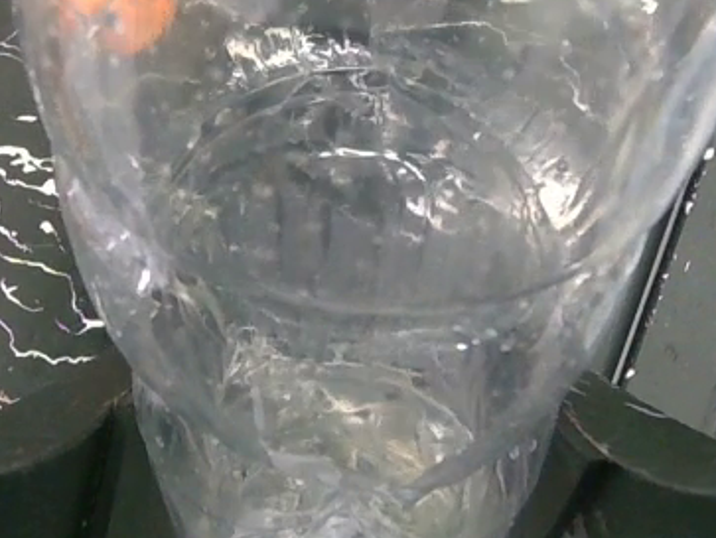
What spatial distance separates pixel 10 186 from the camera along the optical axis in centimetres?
40.5

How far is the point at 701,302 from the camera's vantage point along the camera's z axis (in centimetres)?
36.9

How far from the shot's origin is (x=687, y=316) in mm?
369

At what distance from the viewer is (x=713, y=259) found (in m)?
0.37
